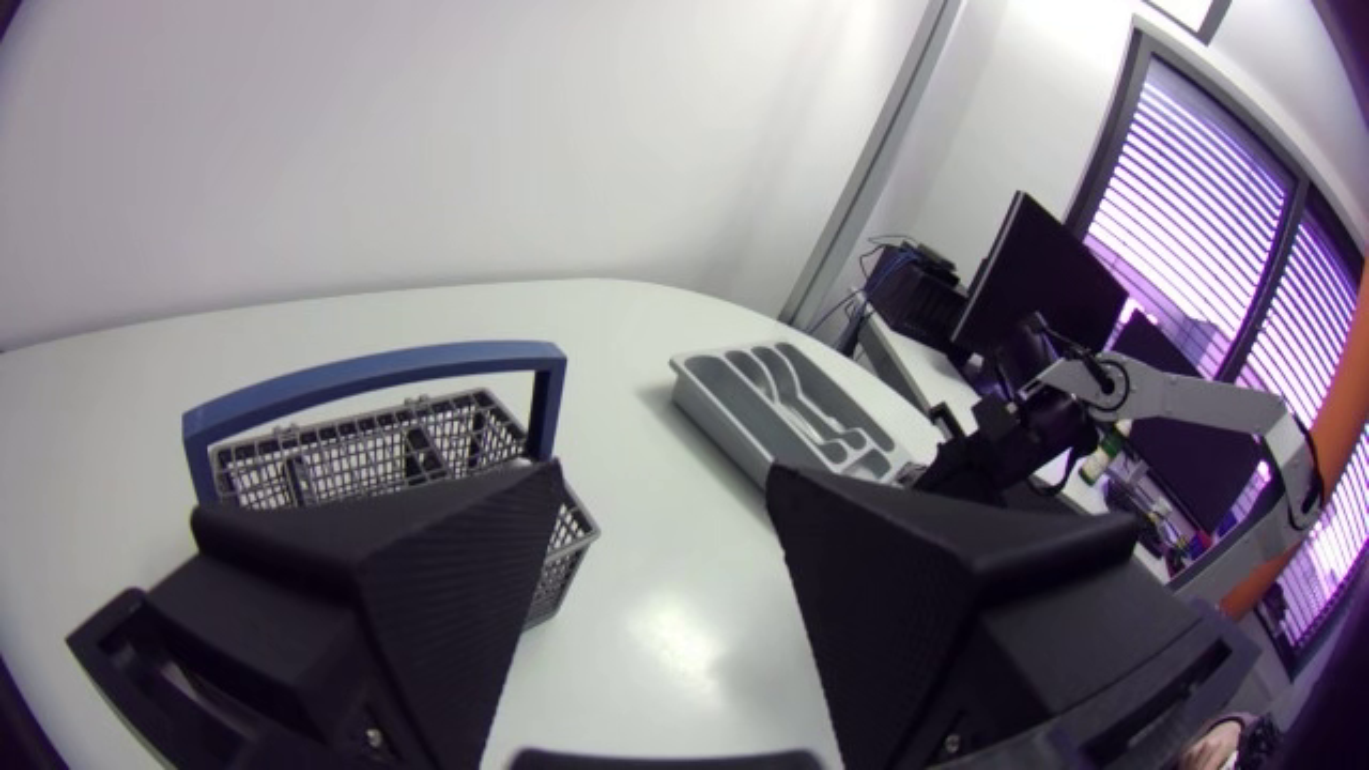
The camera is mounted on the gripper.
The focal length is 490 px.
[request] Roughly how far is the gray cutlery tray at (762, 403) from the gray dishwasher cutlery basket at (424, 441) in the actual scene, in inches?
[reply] around 17.1 inches
